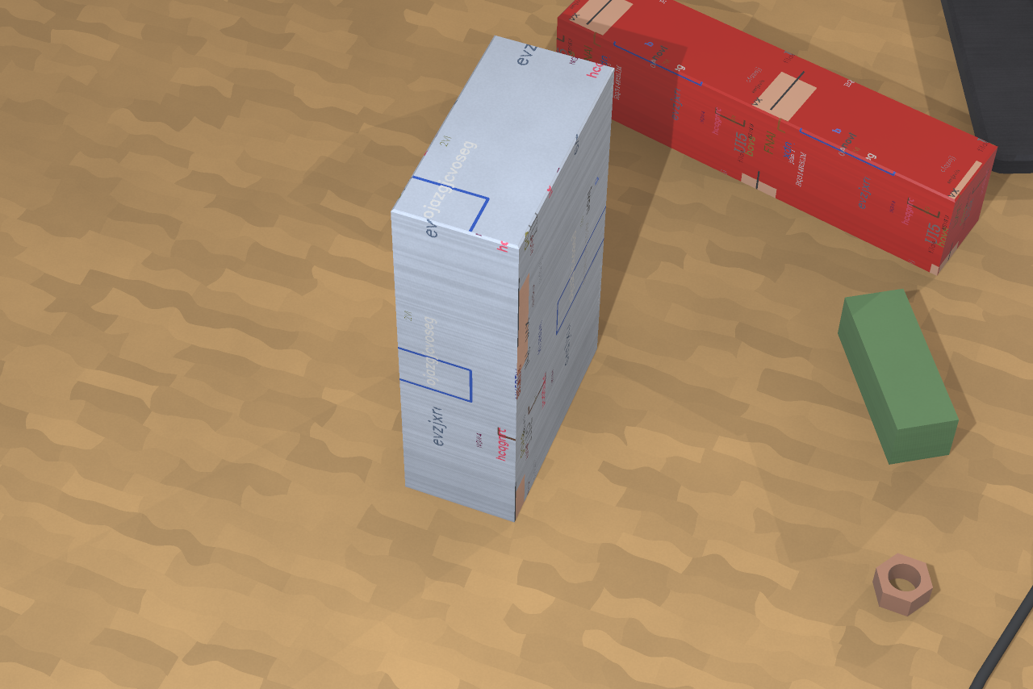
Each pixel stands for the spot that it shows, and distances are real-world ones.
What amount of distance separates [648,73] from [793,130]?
0.07 m

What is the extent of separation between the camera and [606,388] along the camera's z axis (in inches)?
33.84

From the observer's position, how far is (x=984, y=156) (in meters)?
0.88

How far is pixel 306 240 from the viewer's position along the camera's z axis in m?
0.91

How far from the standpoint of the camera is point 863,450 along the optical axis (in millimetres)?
841

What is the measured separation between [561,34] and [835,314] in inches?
7.04

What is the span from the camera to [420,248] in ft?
2.34

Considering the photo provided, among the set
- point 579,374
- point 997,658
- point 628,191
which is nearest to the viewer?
point 997,658

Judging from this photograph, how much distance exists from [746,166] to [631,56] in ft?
0.23

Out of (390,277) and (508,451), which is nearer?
(508,451)

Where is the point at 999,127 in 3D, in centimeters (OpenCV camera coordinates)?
(21.7, -9.8, 94.2)

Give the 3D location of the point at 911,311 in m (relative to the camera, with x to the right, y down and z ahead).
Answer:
(0.161, -0.013, 0.857)

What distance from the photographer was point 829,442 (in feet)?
2.77

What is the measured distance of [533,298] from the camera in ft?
2.41

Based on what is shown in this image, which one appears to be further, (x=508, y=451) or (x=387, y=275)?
(x=387, y=275)

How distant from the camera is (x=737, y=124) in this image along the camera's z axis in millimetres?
911

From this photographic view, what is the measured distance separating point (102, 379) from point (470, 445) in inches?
6.68
